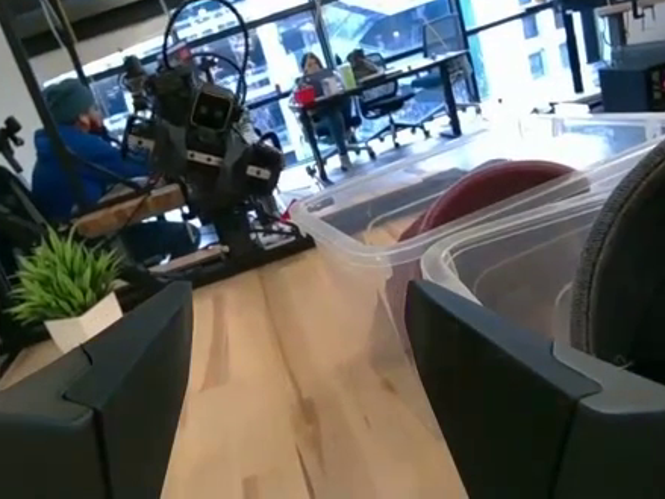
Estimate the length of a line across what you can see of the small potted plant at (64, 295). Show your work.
Real span ≈ 10.8 cm
Endpoints: (45, 325), (96, 249)
Span in the image = √((96 - 45)² + (325 - 249)²) = 92 px
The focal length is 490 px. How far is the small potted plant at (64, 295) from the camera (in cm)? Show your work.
Depth = focal length × real span / span in the image = 490 × 10.8 / 92 = 57.5 cm
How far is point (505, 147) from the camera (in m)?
0.47
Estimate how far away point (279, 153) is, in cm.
61.8
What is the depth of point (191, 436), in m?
0.41
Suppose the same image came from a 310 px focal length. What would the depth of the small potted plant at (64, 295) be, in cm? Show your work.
Depth = focal length × real span / span in the image = 310 × 10.8 / 92 = 36.4 cm
